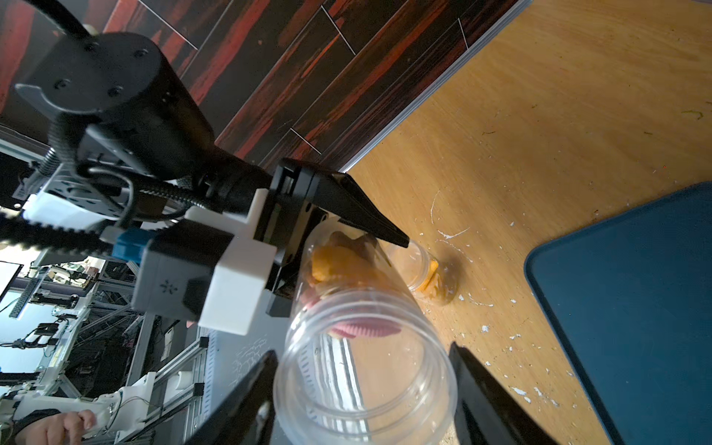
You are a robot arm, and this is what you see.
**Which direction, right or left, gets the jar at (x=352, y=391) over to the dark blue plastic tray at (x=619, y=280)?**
right

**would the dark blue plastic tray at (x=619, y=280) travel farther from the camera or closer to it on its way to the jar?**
closer

